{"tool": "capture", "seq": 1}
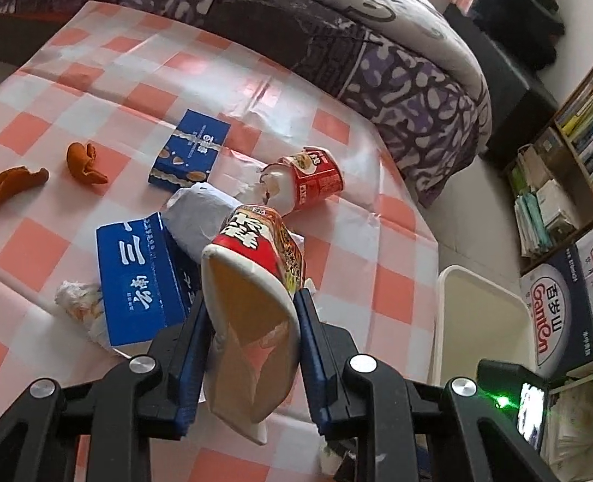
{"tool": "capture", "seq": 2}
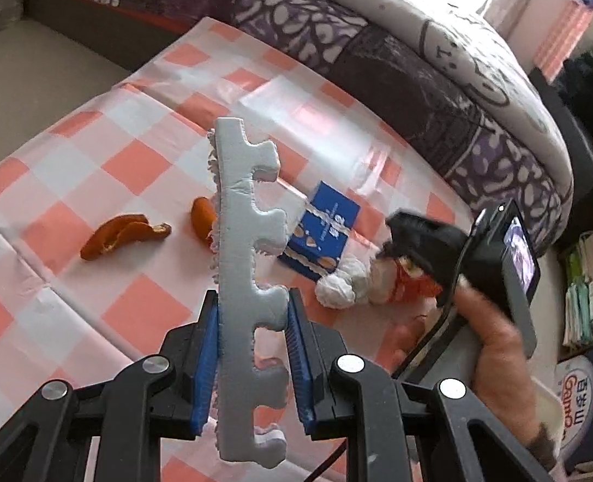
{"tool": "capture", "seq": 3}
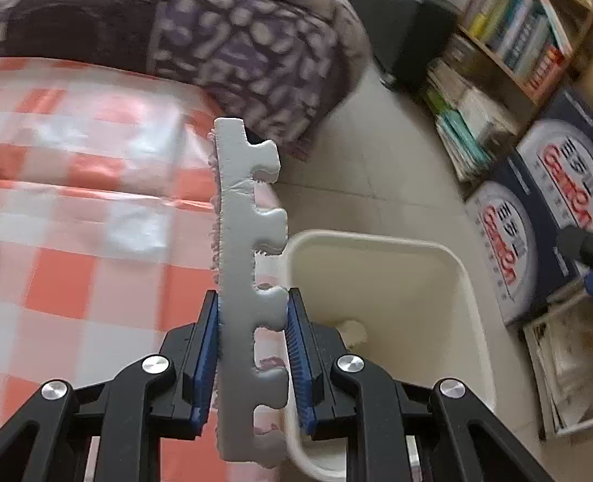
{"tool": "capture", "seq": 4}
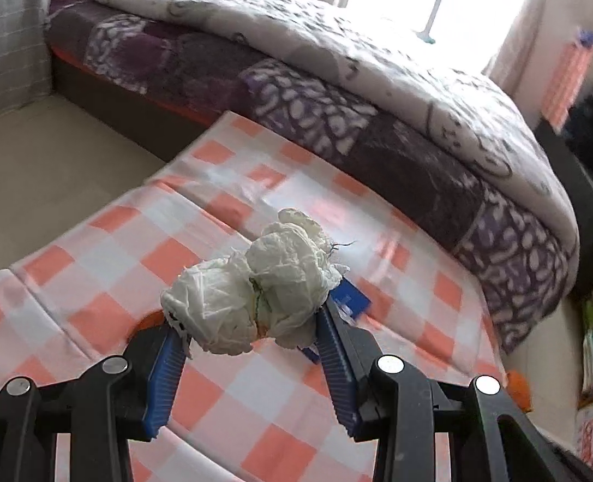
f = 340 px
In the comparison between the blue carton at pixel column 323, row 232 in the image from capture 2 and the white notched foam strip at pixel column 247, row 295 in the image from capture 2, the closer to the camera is the white notched foam strip.
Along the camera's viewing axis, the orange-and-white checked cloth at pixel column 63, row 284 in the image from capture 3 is 22.2 cm out.
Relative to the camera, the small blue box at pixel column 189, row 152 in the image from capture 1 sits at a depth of 32.7 cm.
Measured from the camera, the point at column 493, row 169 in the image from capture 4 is 58.6 cm away.
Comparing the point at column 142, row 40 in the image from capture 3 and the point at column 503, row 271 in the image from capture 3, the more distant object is the point at column 503, row 271 in the image from capture 3.
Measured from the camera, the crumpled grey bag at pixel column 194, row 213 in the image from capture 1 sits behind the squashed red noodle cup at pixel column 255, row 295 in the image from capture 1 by 14.9 cm.
